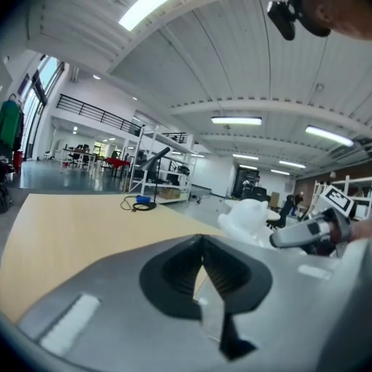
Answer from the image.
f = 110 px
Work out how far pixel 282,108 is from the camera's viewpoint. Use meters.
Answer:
Depth: 1.188 meters.
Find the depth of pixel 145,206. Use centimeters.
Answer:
Somewhere near 84.2 centimeters.
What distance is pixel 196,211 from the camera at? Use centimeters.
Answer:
305.5 centimeters, roughly.
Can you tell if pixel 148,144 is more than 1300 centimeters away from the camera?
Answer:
no
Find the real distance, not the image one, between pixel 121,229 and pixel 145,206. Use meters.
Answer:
Estimated: 0.355 meters.
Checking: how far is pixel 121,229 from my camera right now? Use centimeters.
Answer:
49.1 centimeters from the camera.
